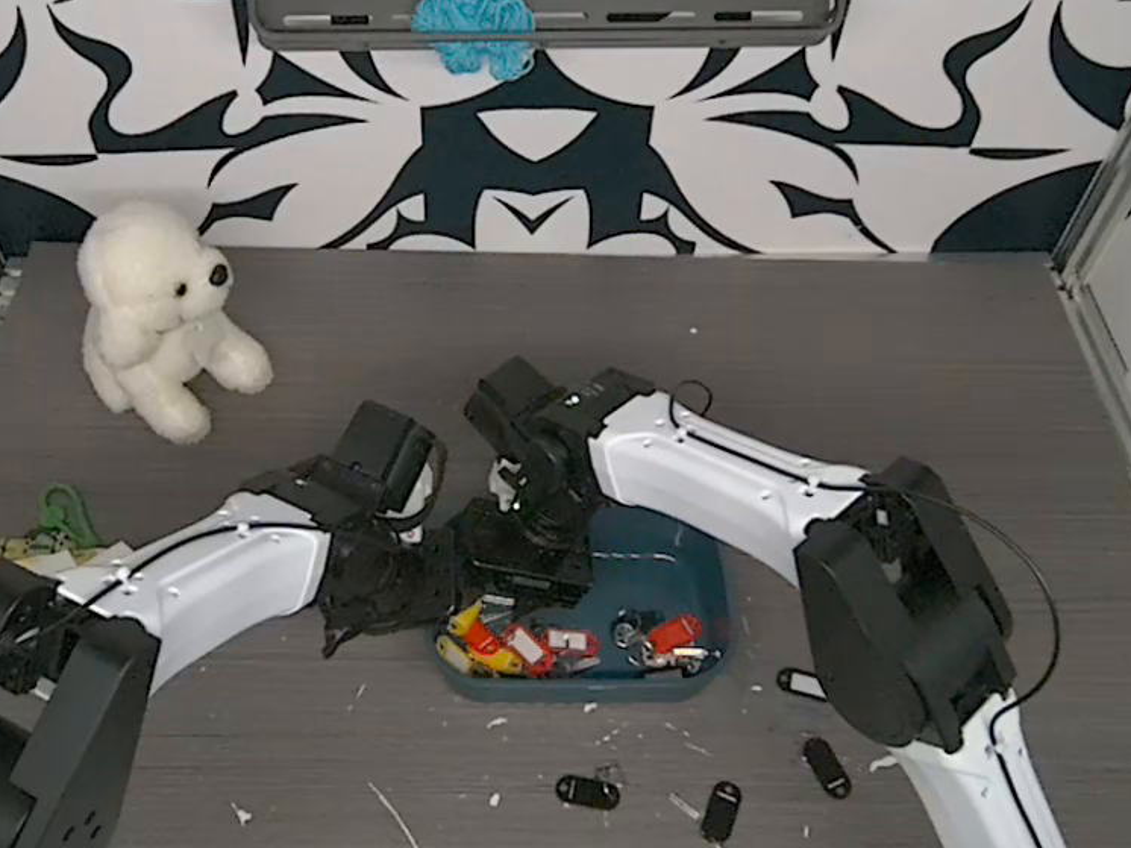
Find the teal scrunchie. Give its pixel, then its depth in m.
(475, 9), 0.924 m
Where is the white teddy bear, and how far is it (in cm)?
(155, 292), 95.5 cm
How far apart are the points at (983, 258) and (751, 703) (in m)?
0.614
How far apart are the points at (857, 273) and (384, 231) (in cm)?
51.7
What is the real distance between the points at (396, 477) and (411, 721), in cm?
24.9
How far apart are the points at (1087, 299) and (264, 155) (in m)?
0.904
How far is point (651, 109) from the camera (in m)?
1.133
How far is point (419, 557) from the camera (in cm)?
84.7
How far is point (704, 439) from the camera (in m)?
0.685
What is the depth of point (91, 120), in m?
1.130
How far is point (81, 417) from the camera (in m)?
1.090
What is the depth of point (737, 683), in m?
0.930
